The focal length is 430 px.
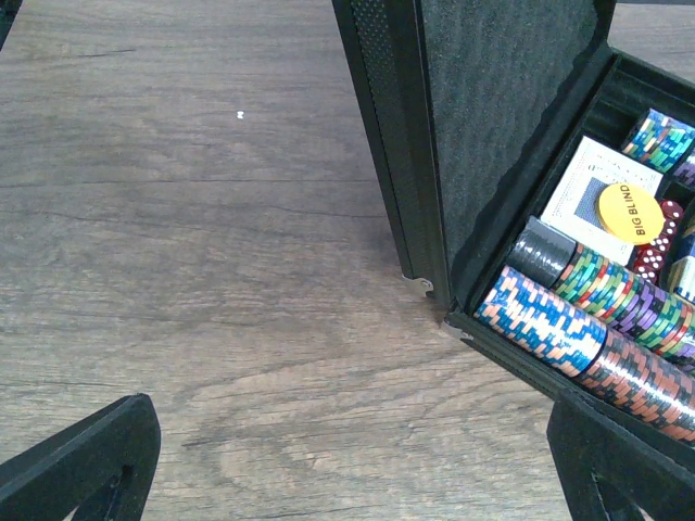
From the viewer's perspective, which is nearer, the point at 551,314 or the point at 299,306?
the point at 551,314

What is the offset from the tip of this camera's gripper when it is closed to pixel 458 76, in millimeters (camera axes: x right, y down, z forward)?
(46, -117, 89)

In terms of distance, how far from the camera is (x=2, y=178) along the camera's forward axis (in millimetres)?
320

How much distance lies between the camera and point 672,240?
302 mm

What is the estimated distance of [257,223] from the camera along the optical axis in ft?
1.03

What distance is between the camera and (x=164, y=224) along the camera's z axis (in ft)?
1.02

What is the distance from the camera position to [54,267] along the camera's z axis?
293 mm

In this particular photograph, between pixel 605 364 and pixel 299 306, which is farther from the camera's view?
pixel 299 306

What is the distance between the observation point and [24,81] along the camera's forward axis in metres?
0.36

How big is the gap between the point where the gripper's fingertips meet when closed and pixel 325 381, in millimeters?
182

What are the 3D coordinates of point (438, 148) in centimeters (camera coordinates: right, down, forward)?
(3.4, -4.5, 16.5)

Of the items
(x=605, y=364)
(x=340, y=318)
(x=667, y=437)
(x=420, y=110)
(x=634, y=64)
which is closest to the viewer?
(x=667, y=437)

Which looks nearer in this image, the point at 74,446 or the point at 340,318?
the point at 74,446

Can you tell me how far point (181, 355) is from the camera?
0.27 m

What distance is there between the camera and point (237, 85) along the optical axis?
0.37m

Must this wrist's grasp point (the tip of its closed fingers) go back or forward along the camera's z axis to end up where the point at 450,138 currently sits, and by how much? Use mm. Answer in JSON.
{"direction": "forward", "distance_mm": 106}

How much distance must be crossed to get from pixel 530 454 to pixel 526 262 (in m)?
0.12

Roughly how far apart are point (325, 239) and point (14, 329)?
0.21 meters

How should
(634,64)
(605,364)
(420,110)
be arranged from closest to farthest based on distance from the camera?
(420,110) → (605,364) → (634,64)

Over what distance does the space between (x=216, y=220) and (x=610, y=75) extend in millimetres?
338

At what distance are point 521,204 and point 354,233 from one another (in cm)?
11.8

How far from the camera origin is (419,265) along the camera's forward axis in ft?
0.77

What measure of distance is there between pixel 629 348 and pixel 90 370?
1.072 ft

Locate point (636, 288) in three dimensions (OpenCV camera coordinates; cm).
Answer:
(17.4, 1.5, 25.8)

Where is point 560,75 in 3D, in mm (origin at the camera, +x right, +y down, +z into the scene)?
(161, -146, 325)

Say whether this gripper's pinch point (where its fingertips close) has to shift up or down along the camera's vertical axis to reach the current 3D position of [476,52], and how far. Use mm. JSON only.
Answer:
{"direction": "up", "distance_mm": 131}

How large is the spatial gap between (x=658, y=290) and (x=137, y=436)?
11.50 inches
